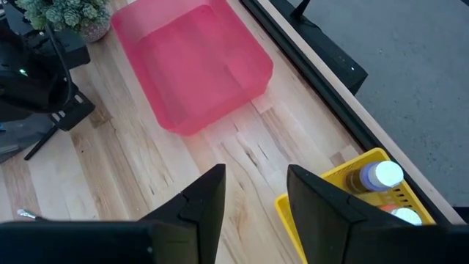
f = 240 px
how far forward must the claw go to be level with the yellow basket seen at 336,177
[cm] 18.8
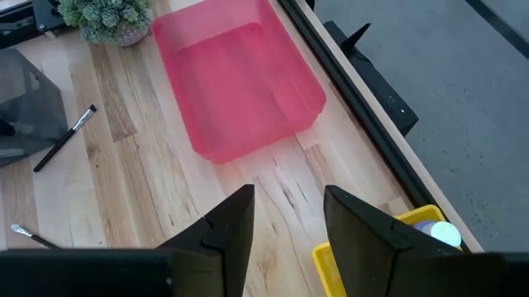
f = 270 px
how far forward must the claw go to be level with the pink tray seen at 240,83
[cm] 36.5
